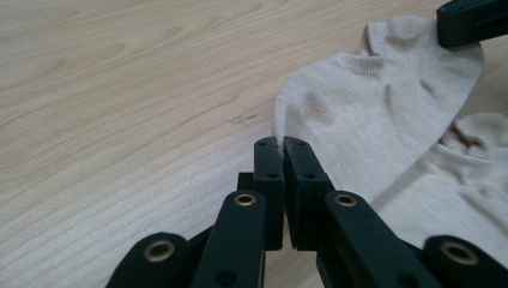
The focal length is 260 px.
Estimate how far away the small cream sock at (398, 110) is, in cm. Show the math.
Real size ≈ 8.4 cm
Opposite edges: (331, 57), (436, 139)
Apparent size = √((436 − 331)² + (139 − 57)²) = 133 px
Depth = focal length × real size ÷ apparent size = 260 × 8.4 ÷ 133 = 16.4 cm
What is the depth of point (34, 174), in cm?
13.8
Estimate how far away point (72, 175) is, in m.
0.139
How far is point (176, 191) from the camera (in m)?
0.139
